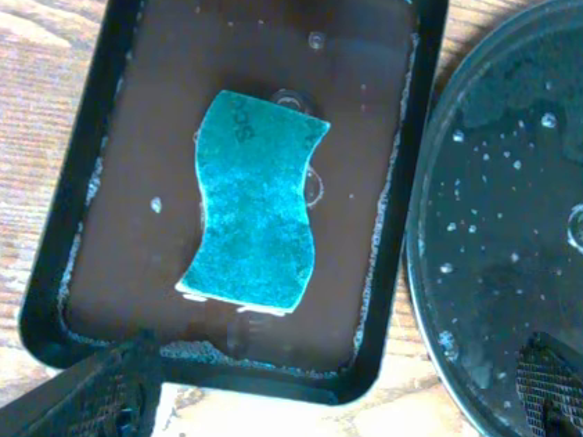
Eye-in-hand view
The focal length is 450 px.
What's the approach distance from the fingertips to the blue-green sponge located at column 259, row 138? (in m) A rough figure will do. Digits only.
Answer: 0.17
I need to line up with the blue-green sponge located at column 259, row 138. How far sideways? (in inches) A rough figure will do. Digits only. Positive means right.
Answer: -2
